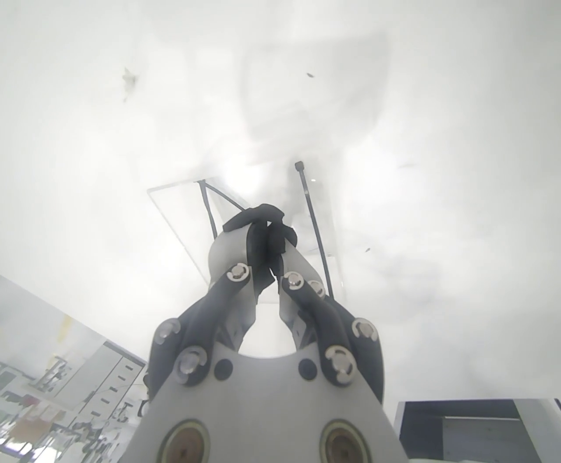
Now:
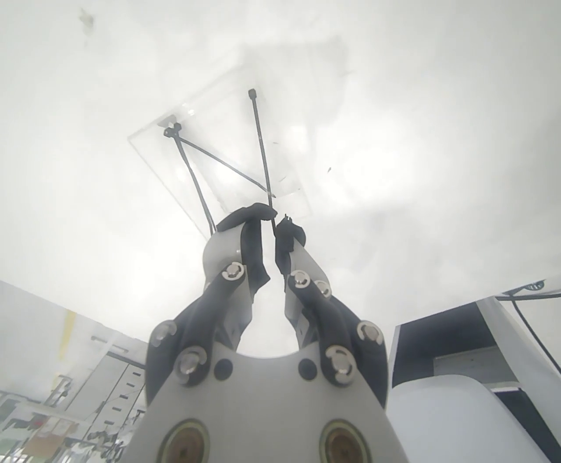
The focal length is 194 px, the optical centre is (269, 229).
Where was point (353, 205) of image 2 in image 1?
[390, 283]
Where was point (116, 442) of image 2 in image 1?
[100, 437]
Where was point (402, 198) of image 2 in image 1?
[450, 288]
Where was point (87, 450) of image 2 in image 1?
[70, 438]
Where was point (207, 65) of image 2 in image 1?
[253, 133]
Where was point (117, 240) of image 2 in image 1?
[131, 269]
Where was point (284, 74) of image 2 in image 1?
[337, 153]
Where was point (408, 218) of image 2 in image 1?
[452, 307]
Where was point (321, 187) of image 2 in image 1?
[357, 261]
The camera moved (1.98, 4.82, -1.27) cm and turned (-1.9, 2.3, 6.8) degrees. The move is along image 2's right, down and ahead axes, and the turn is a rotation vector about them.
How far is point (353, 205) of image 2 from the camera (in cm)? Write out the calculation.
In image 1: (390, 283)
Lens distortion: small
Without the rotation = (390, 283) rotated by (1.9, -2.3, -6.8) degrees = (384, 261)
Shift in y = 261 − 205 = 56 px
Pixels from centre = 261 − 229 = 32 px
Depth = (focal length × move down − pixels from centre × move ahead) ÷ shift = (194 × 4.82 − 32 × (-1.27)) ÷ 56 = (935.08 − (-40.64)) ÷ 56 = 975.72 ÷ 56 = 17.4 cm
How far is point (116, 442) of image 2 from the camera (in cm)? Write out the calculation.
In image 1: (100, 437)
Lens distortion: small
Without the rotation = (100, 437) rotated by (1.9, -2.3, -6.8) degrees = (118, 449)
Shift in y = 449 − 442 = 7 px, too small to triangulate
Depth ≈ 186.1 cm
